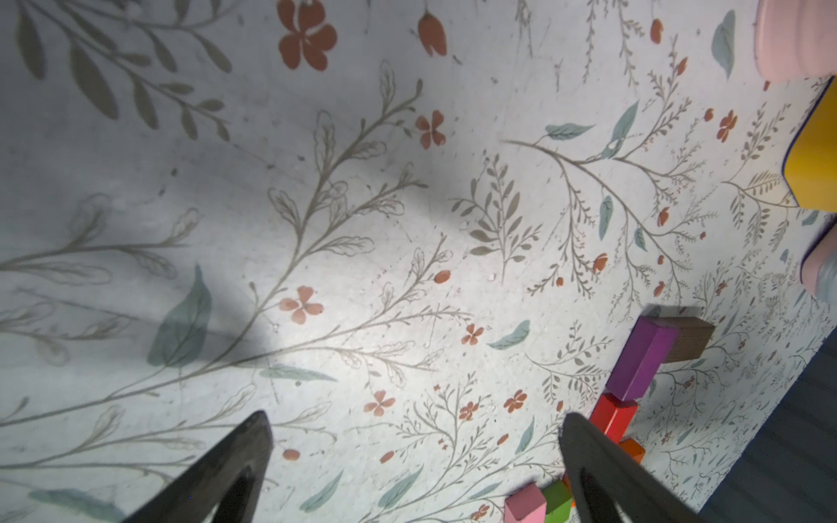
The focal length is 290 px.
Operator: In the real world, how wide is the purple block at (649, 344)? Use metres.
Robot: 0.03m
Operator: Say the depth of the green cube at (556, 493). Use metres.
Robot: 0.24m
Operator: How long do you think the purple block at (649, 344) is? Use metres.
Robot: 0.06m
